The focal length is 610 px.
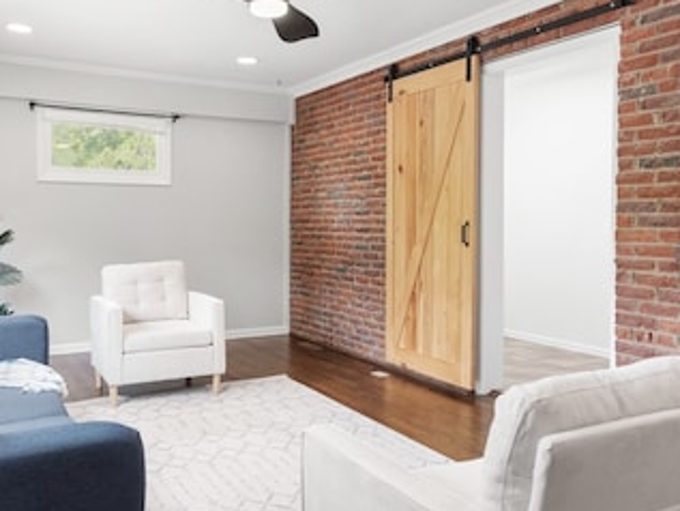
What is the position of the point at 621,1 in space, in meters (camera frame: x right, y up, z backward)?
(1.40, 1.29, -3.11)

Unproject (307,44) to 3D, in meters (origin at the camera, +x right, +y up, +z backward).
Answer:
(-0.25, 1.59, -4.45)

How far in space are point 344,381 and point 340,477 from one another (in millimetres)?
2977

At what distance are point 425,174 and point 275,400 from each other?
1881mm

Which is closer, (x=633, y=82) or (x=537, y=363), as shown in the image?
(x=633, y=82)

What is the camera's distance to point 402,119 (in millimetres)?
4597

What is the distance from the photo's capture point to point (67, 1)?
3427 mm

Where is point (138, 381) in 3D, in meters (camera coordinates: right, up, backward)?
(-1.26, -0.77, -3.73)

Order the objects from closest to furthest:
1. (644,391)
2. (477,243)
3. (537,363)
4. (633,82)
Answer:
(644,391), (633,82), (477,243), (537,363)

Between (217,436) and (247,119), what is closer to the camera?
(217,436)

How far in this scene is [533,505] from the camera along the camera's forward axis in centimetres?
113

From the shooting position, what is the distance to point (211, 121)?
5.66 metres

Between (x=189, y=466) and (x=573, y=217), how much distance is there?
409 cm

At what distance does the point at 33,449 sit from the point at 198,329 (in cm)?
254

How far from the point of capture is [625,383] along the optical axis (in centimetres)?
131

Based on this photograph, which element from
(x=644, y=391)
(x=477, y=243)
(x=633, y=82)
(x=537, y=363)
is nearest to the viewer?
(x=644, y=391)

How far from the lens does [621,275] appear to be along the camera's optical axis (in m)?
3.24

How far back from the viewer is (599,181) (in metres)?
5.32

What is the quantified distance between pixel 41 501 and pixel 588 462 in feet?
3.99

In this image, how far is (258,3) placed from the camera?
2567 mm

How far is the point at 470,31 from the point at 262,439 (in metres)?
2.84

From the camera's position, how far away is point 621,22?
3146mm

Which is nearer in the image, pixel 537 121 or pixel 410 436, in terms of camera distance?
pixel 410 436
